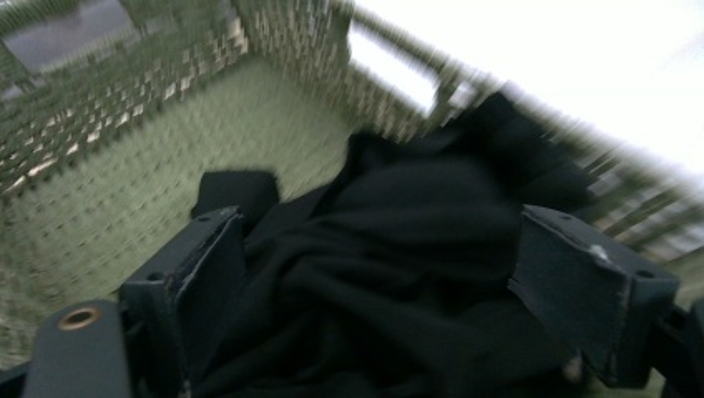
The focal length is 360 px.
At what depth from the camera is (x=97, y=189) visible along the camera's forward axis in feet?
0.920

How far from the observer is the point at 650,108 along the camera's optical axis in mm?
334

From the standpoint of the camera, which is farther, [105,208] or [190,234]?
[105,208]

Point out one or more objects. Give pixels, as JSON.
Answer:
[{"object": "black clothes", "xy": [399, 249]}]

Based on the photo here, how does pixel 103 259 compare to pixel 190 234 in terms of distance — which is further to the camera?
pixel 103 259

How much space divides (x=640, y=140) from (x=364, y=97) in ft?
0.803

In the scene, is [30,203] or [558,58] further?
[558,58]

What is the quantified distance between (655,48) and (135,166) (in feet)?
1.715

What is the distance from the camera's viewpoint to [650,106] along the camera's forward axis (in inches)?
13.18

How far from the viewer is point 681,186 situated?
0.158 m

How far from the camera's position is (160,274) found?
64mm

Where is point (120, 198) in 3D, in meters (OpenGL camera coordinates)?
(-0.179, 0.001, -0.277)

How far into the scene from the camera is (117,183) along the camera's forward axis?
0.283m

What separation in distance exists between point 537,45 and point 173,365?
44.3 cm

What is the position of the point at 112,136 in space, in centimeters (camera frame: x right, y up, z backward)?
(-20.0, 5.2, -29.8)

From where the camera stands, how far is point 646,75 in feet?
1.177

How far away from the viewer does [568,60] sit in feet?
1.227
